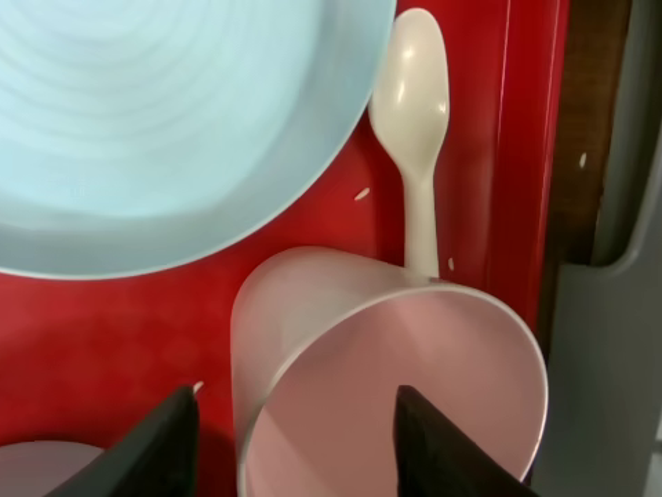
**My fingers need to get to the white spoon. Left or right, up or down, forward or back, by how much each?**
0.040 meters to the right; 0.052 meters up; 0.096 meters forward.

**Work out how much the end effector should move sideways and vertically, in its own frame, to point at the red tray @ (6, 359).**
0.099 meters to the left; 0.028 meters down.

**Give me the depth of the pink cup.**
0.120 meters.

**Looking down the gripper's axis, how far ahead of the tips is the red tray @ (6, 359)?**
0.048 meters.

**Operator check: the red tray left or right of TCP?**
Left.

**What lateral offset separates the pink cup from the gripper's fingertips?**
0.046 meters to the right.

